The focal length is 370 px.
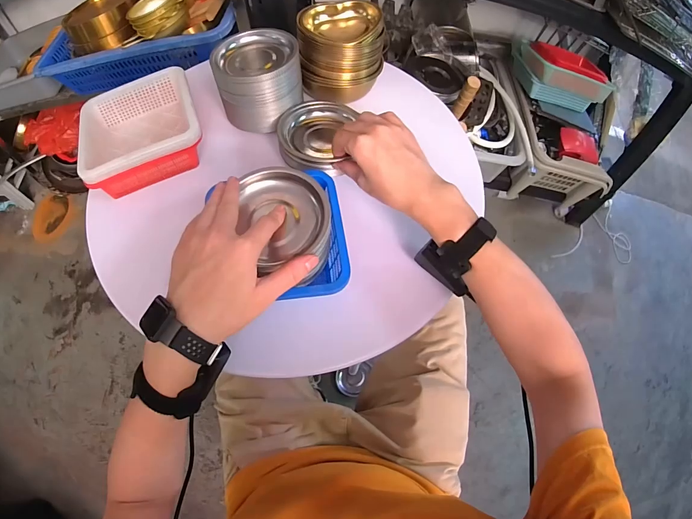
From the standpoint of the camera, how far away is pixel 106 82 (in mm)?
723

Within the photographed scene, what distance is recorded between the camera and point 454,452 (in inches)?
19.65

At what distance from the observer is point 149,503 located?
10.47 inches

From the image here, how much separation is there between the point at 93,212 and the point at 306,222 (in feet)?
1.08

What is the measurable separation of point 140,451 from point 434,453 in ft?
1.34

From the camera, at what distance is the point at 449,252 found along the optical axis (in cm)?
36.0

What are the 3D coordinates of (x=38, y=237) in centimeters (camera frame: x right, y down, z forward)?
(-127.7, -9.3, 115.9)

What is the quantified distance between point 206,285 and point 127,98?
0.40 metres

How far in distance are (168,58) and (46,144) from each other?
0.79 m

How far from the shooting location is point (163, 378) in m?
0.26

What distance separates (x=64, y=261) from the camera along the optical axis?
114.8 centimetres

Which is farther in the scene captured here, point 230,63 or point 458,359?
point 458,359

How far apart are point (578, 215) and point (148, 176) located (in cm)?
147.3

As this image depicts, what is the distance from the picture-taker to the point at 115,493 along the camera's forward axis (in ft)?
0.86

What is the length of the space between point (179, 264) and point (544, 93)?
1078mm

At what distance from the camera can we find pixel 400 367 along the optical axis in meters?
0.59

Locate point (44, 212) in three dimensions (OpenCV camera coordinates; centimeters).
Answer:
(-126.9, -20.8, 118.8)

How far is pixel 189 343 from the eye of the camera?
26.6 cm

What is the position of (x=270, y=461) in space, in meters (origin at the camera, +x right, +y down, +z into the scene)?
(-0.102, 0.309, 0.496)
